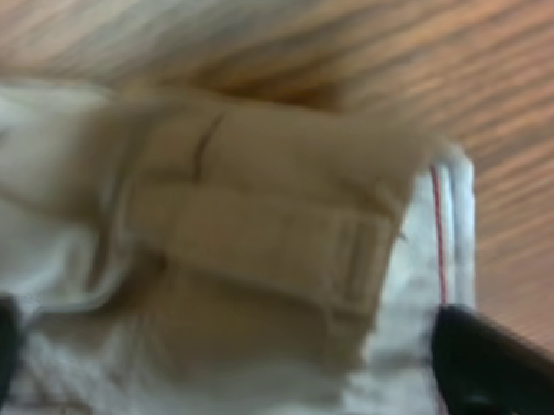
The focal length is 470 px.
What forward advance puts the fingertips level with the cloth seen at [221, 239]? No need to be exact. Answer: 41 millimeters.
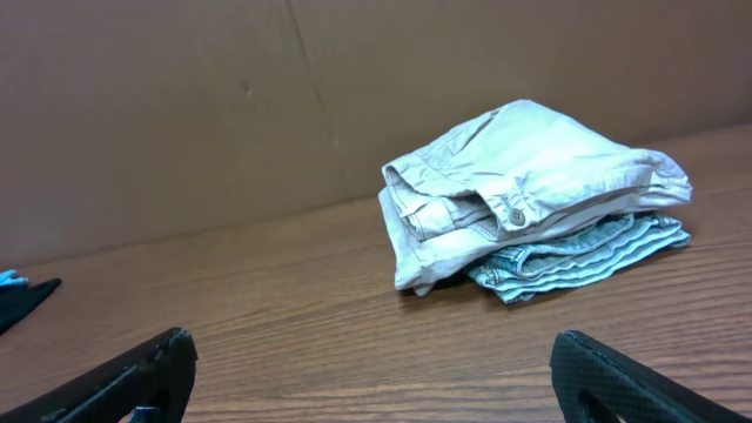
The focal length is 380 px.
What forward advance puts the fingertips level with the cloth seen at [529, 269]? No need to be exact. Answer: 214 millimeters.
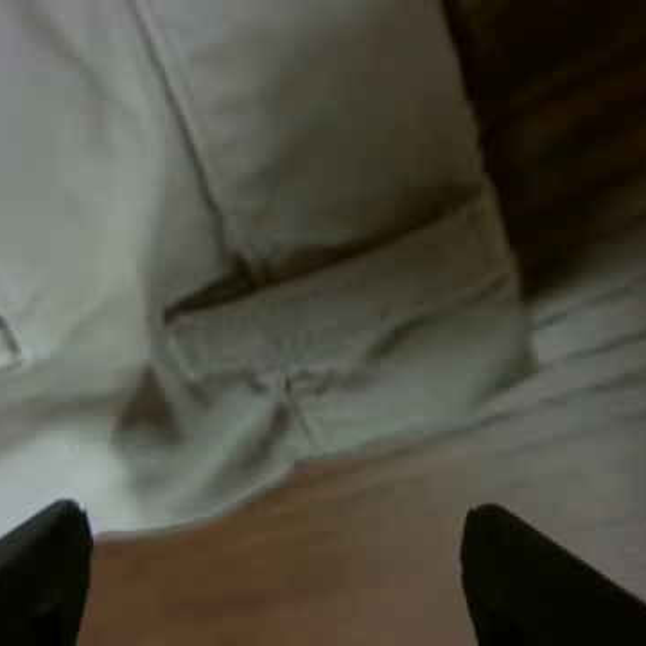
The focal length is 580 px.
What forward advance puts the fingertips level with the cloth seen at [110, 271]? No need to be exact. Answer: 27 millimeters.
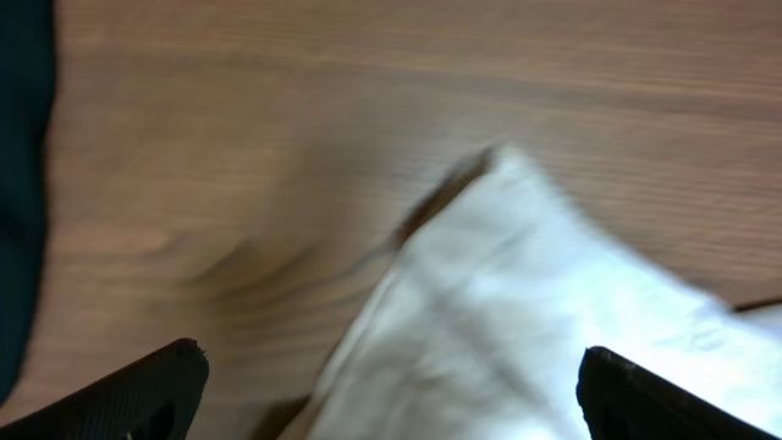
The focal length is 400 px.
What forward advance puts the fingertips level with the cloth seen at [511, 289]? No need to be exact. Answer: 90 millimeters.
